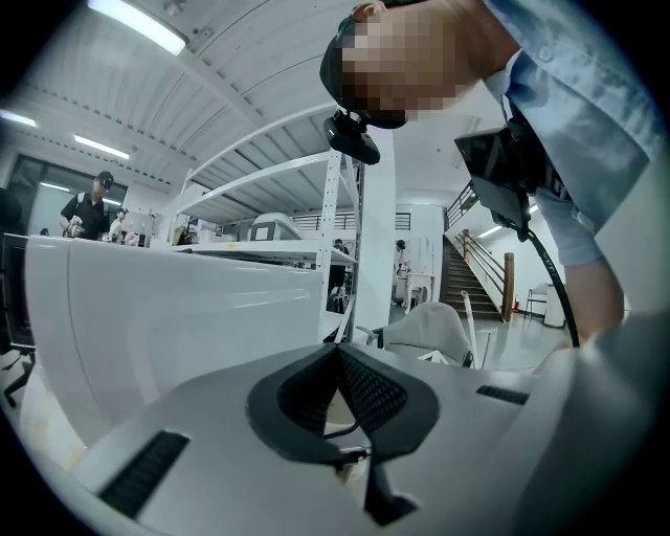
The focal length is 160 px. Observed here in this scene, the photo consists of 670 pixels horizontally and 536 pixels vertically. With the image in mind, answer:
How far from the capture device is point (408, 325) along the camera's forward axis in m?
0.852

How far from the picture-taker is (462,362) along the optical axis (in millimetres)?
526

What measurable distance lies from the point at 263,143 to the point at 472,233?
18.208ft

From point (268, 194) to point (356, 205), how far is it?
638mm

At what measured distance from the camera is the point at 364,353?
93mm

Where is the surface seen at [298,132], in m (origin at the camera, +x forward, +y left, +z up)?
(0.886, 0.249, 0.949)

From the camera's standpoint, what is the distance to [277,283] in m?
0.166

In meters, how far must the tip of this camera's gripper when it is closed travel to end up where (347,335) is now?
1.049

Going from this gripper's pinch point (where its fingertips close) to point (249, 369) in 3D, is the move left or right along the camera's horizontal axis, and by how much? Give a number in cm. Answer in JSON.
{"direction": "left", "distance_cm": 5.4}

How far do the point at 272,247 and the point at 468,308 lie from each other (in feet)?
2.871

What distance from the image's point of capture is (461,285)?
2995mm

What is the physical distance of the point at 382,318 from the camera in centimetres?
94.1

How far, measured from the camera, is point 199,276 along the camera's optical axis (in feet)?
0.298

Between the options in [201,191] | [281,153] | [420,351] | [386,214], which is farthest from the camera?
[201,191]

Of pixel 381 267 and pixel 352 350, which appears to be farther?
pixel 381 267

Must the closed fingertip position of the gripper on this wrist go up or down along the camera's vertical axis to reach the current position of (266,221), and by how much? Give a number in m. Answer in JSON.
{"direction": "up", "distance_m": 0.352}

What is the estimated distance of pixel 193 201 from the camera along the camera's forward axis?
1095mm

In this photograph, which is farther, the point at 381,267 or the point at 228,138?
the point at 228,138

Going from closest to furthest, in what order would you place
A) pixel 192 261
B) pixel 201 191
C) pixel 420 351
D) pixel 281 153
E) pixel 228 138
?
pixel 192 261
pixel 420 351
pixel 281 153
pixel 228 138
pixel 201 191

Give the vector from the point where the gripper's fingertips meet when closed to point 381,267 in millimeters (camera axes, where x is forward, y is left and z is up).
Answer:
(847, -282, 61)

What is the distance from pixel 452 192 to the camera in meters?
4.580

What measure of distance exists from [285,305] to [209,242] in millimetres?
1844

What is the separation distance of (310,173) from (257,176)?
1.013 ft

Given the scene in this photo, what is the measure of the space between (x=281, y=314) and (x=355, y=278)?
2.995 feet

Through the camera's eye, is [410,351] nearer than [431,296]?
Yes

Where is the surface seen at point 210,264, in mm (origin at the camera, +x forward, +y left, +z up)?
(99, 90, 3)

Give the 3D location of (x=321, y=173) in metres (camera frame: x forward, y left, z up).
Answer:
(0.760, 0.068, 0.505)
